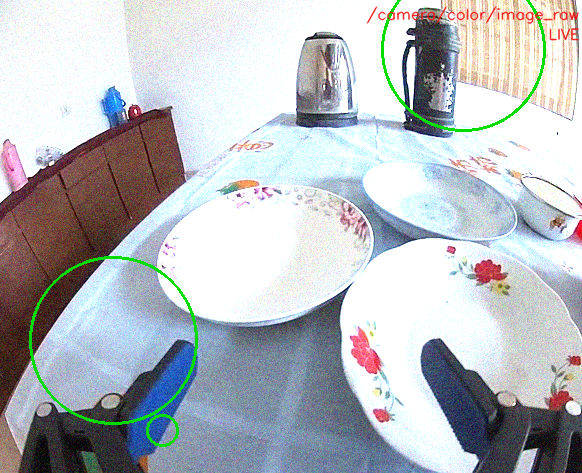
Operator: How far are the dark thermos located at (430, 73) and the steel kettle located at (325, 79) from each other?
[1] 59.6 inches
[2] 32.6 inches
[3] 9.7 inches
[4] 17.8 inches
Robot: 3
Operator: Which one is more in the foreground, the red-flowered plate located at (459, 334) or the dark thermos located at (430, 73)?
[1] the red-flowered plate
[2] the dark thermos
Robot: 1
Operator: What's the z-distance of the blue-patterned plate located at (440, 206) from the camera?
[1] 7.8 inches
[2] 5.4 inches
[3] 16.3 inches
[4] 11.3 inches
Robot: 4
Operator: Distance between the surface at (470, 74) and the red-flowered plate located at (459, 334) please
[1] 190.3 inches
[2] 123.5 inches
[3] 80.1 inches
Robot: 3
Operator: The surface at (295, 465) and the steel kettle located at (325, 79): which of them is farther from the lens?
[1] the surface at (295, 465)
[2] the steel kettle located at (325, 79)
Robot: 2
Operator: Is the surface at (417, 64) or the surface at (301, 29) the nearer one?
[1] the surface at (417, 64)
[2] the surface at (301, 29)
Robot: 1
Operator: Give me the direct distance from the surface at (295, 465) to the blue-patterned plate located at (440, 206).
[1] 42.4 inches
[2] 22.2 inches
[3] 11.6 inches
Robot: 3
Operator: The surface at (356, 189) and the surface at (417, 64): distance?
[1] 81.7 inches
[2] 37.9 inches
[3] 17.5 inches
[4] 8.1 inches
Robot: 3
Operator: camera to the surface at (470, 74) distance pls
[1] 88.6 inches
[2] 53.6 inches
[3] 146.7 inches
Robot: 2
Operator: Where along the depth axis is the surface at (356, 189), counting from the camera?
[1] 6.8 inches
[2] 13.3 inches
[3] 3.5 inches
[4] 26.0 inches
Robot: 2
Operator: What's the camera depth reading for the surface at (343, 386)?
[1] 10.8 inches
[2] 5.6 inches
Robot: 2
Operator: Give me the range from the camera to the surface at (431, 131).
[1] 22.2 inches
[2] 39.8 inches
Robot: 1
